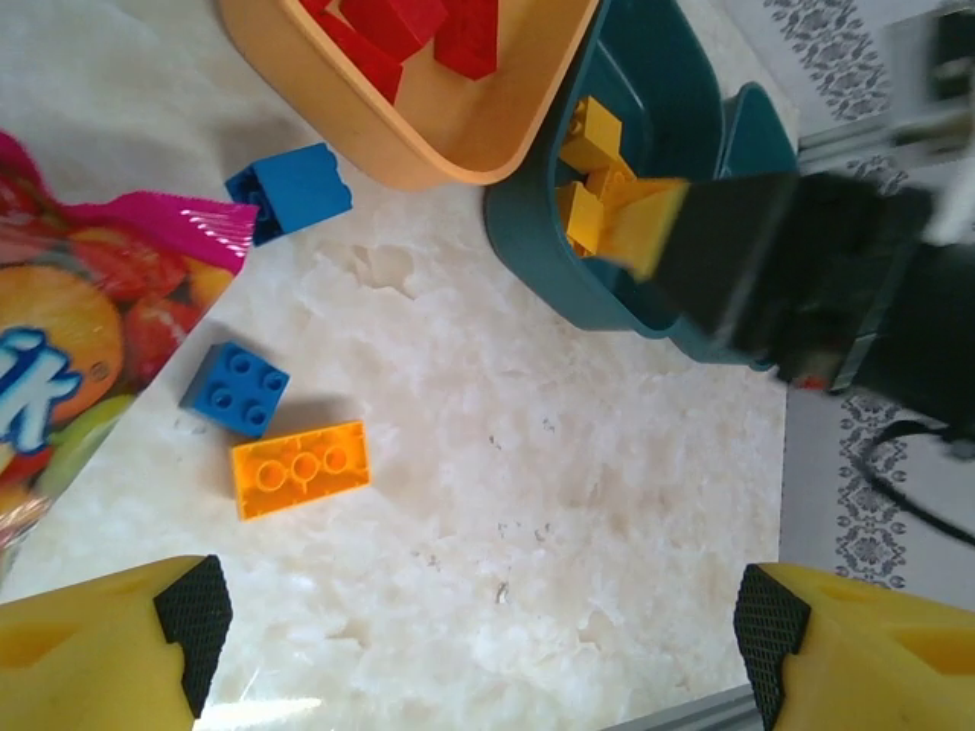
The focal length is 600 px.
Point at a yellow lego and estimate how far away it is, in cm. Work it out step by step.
Location: (282, 472)
Edges: (234, 484), (367, 456)
Size in pixels = √((367 − 234)² + (484 − 456)²) = 136 px
Actual size ≈ 6.3 cm
Distance from the camera = focal length × actual size ÷ size in pixels = 600 × 6.3 ÷ 136 = 27.8 cm
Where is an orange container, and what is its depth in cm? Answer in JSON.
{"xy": [454, 128], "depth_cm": 35.9}
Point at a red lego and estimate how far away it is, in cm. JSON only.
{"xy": [401, 26], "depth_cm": 29.9}
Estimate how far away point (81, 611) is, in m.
0.07
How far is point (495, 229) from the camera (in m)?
0.36
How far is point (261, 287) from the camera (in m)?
0.28
